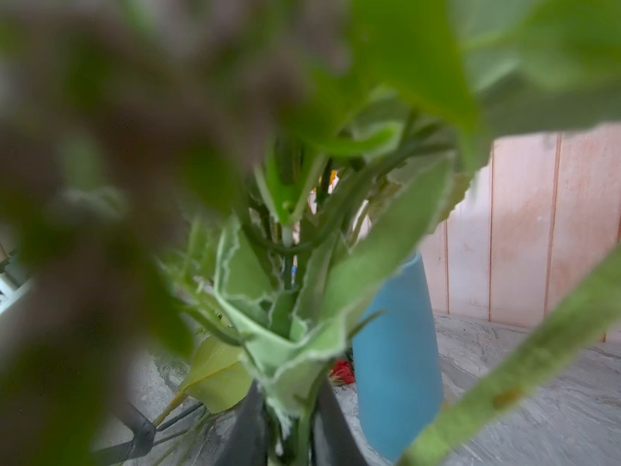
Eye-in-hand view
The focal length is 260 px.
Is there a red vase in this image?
nope
Tell me how far into the scene pixel (471, 251) sits, measured from the camera. I need it in m. Tell me briefly.
0.494 metres from the camera.
So which is further, pixel (573, 218) or the blue vase? Answer in a sentence.
I'd go with pixel (573, 218).
Camera-to-pixel (507, 305) range, in m? Answer in a sentence.
It's roughly 0.488 metres from the lens.
